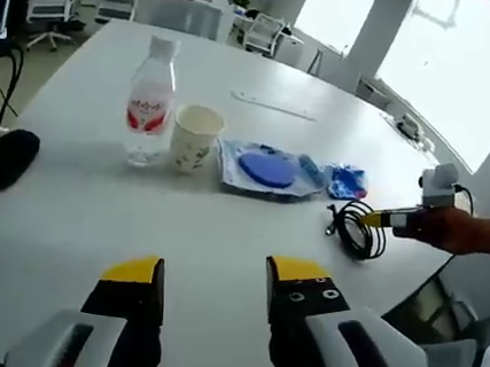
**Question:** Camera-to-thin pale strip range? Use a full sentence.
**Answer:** The distance between the lens and the thin pale strip is 66.4 centimeters.

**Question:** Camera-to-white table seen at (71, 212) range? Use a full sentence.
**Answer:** The distance between the lens and the white table is 23.1 centimeters.

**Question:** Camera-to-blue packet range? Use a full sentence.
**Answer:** The distance between the lens and the blue packet is 47.2 centimeters.

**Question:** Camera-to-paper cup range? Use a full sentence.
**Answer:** The distance between the lens and the paper cup is 29.4 centimeters.

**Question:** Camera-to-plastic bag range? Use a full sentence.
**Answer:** The distance between the lens and the plastic bag is 40.2 centimeters.

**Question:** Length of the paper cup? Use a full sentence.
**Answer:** The real-world length of the paper cup comes to approximately 9.5 centimeters.

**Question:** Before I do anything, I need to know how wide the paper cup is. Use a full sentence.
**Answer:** The paper cup has a width of 5.5 centimeters.

